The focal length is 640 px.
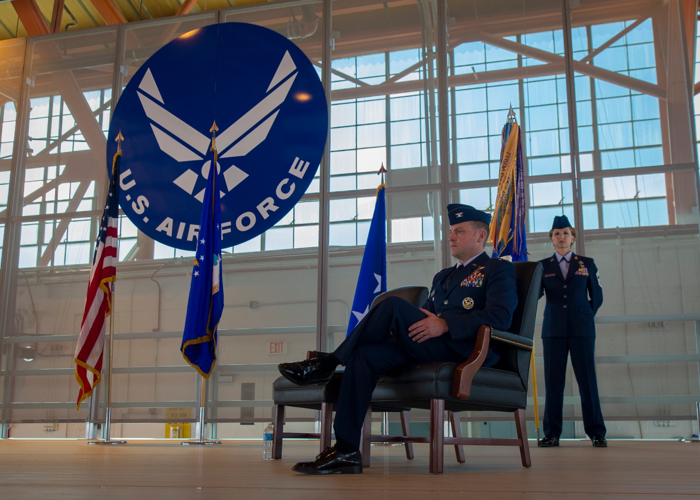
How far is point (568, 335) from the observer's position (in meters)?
4.14

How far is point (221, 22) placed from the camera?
262 inches

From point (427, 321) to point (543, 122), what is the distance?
12.8 ft

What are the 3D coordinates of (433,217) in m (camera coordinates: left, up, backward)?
(-0.73, 0.28, -5.65)

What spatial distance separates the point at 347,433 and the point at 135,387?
421 cm

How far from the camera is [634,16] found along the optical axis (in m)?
5.69

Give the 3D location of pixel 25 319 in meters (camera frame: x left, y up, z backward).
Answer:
(3.17, -0.68, -6.30)

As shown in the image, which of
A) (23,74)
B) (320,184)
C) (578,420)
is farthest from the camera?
(23,74)

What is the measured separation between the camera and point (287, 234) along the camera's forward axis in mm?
5906

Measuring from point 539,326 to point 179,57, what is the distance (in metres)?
4.40

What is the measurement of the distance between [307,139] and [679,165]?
3218 millimetres

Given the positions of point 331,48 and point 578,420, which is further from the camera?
point 331,48

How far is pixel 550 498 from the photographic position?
144cm

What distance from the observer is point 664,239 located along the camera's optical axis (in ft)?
17.0

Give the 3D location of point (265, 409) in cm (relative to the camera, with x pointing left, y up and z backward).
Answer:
(73, -137, -555)

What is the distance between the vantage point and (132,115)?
6.45m

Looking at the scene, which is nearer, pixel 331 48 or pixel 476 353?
pixel 476 353

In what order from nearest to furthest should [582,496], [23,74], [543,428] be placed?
[582,496] < [543,428] < [23,74]

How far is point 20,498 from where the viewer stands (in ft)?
4.69

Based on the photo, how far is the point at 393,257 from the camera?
562 cm

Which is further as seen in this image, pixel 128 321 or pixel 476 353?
pixel 128 321

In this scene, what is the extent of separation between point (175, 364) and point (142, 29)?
3.57 metres

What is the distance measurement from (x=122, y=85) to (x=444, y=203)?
355 centimetres
